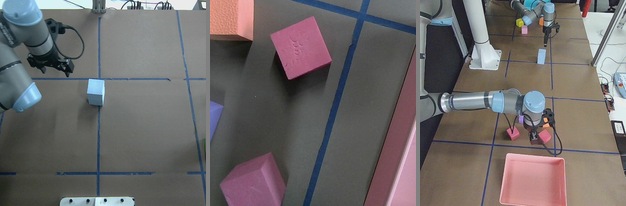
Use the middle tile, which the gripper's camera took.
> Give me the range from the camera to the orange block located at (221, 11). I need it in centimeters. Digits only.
30.9
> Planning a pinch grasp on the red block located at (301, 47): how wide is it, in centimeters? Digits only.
6.0
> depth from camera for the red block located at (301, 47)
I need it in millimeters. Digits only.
309
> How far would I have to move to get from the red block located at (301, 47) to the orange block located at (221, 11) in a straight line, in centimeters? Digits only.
11.0
